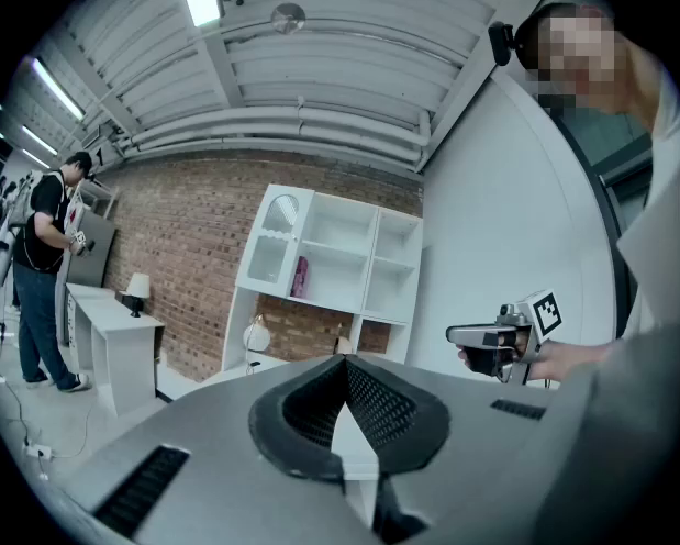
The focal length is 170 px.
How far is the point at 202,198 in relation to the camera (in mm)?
1224

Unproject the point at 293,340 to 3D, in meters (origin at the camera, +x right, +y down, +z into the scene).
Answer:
(-0.325, 0.476, 1.105)

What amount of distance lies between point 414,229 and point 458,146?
74.6cm

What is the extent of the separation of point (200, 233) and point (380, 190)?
1.616 meters

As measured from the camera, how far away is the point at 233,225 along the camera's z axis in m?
1.206

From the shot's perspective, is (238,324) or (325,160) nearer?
(238,324)

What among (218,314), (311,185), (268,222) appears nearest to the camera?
(268,222)

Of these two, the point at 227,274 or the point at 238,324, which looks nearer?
the point at 238,324

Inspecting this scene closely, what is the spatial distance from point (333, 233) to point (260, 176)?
0.897m

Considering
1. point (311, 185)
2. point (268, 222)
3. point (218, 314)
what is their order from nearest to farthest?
point (268, 222) → point (218, 314) → point (311, 185)

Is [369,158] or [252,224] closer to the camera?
[252,224]

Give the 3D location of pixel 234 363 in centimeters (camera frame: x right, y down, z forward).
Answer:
(-66.8, 57.4, 87.8)

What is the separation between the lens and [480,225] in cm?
68.7

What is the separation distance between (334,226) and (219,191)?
1.146m

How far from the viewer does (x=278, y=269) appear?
86.2 cm

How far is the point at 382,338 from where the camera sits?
1.150 meters

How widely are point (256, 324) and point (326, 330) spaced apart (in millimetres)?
516

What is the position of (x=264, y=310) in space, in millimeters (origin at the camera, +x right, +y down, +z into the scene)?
(-543, 272, 1121)

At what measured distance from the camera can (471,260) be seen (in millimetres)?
726

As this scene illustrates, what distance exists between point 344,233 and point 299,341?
0.831 meters

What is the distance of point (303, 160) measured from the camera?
1.355 m

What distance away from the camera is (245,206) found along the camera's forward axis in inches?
48.87

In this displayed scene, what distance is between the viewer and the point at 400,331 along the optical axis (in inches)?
37.78
